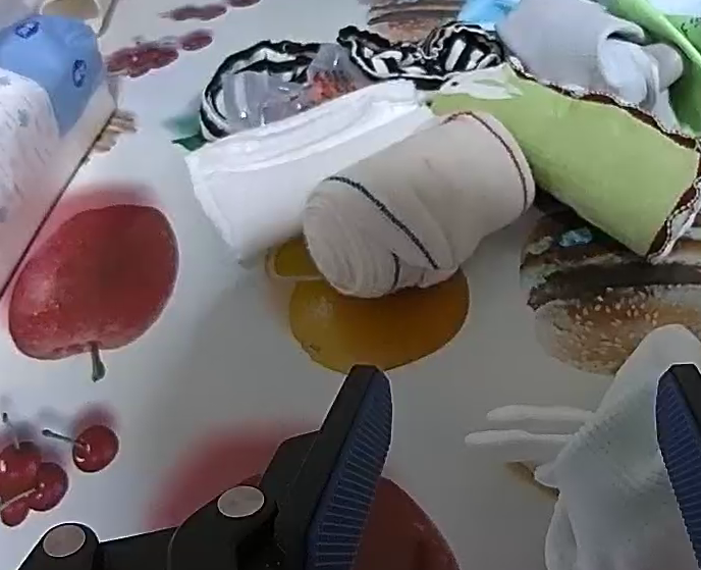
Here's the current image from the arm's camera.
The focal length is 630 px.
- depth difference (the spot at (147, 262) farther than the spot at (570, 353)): 5 cm.
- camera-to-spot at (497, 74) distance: 25 cm.
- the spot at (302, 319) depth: 23 cm.
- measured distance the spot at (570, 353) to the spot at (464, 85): 12 cm.
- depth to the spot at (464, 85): 24 cm.
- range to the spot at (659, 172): 20 cm.
